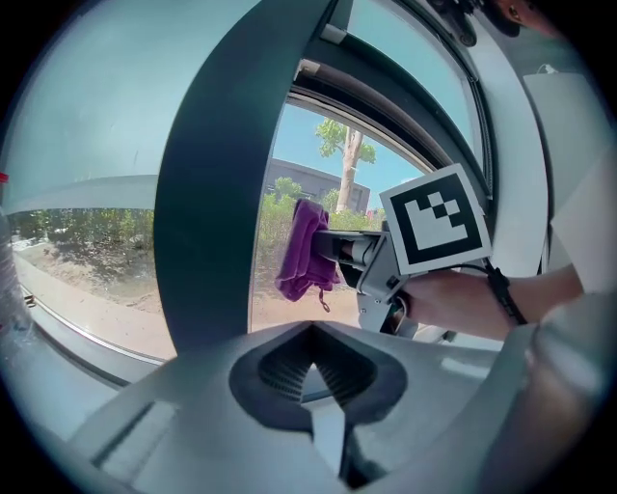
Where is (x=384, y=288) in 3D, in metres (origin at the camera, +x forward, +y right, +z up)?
(0.109, 0.060, -0.032)

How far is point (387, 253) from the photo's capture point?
0.349 ft

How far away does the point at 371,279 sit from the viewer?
11.4 cm

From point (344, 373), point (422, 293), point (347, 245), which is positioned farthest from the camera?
point (347, 245)

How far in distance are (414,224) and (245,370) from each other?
126 mm

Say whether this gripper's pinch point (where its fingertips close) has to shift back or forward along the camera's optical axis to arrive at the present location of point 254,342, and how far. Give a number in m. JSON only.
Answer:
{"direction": "back", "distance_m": 0.039}

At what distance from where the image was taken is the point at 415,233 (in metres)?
0.09

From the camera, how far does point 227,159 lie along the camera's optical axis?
0.17 meters

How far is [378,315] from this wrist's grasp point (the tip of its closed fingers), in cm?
6.8

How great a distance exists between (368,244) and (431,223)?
5.8cm

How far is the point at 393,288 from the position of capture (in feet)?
0.35

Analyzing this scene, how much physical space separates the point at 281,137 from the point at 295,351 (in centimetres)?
28.1

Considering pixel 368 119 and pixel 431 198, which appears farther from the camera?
pixel 368 119

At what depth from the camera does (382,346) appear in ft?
0.20

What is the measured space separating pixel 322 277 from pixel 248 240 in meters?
0.12

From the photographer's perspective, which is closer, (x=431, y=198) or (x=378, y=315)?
(x=431, y=198)

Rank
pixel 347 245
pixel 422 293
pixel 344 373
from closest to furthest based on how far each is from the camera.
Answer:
1. pixel 344 373
2. pixel 422 293
3. pixel 347 245

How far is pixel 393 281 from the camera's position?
106mm

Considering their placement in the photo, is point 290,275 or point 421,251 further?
point 290,275

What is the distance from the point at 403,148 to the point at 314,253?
318mm

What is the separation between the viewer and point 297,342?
0.08 metres

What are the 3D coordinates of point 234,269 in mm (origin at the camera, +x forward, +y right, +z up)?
(208, -117, -31)

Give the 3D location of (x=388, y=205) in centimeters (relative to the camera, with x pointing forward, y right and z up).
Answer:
(9.7, 5.7, 3.3)

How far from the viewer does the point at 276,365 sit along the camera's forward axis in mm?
64

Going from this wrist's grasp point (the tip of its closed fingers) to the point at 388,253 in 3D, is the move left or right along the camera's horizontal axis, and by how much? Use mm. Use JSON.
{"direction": "right", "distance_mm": 53}

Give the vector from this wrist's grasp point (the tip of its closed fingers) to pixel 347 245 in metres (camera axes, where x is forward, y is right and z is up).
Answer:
(0.042, 0.031, 0.058)
